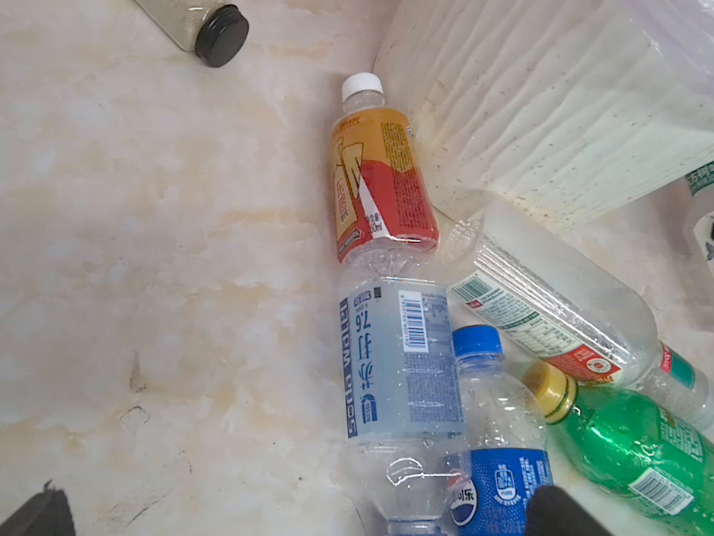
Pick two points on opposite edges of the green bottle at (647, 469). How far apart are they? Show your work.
Real size ≈ 5.2 cm
Edges: (627, 500), (680, 421)
Apparent size = √((680 - 627)² + (500 - 421)²) = 95 px
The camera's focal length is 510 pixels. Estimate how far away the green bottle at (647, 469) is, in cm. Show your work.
Distance = focal length · real size / apparent size = 510 · 5.2 / 95 = 27.9 cm
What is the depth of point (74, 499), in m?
0.254
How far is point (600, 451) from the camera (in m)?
0.298
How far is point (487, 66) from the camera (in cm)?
28.9
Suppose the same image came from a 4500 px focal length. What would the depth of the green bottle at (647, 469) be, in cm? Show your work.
Distance = focal length · real size / apparent size = 4500 · 5.2 / 95 = 246.3 cm
